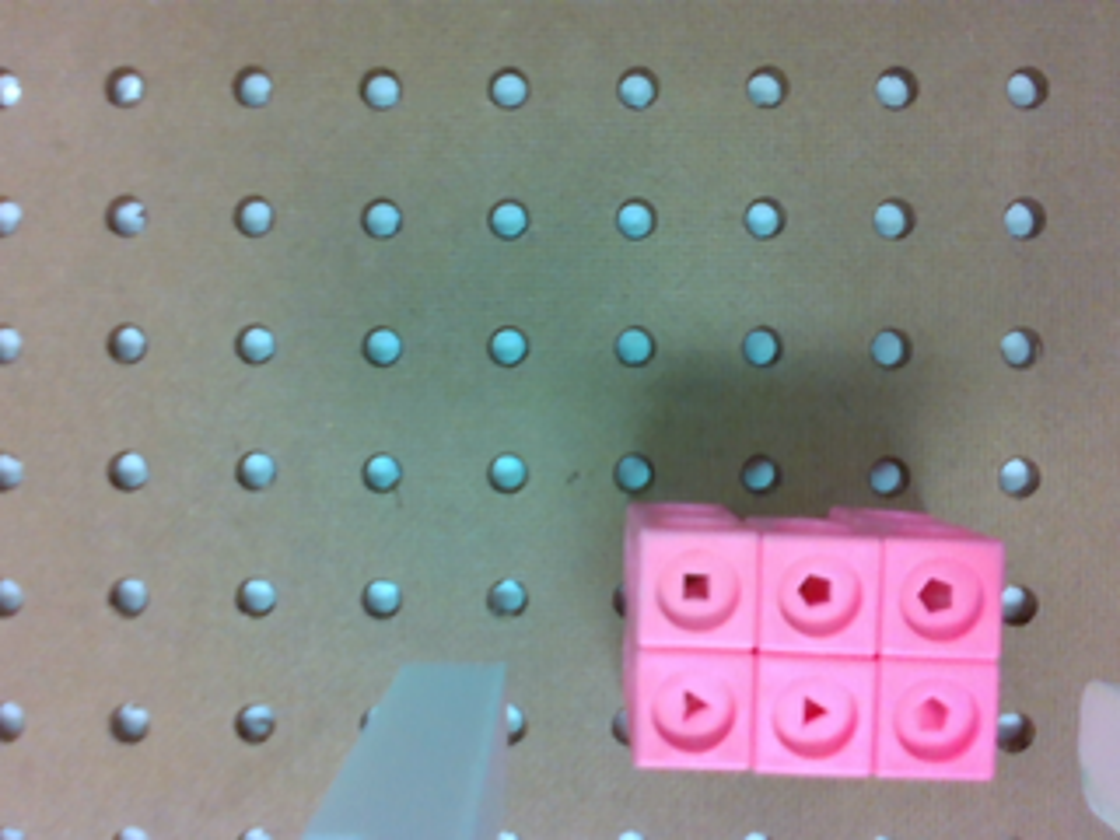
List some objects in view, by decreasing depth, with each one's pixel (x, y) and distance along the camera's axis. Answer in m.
1. pink plastic block: [943, 596]; 0.179 m
2. pink plastic block: [936, 719]; 0.178 m
3. pink plastic block: [687, 708]; 0.178 m
4. pink plastic block: [820, 582]; 0.178 m
5. pink plastic block: [813, 715]; 0.178 m
6. pink plastic block: [691, 568]; 0.175 m

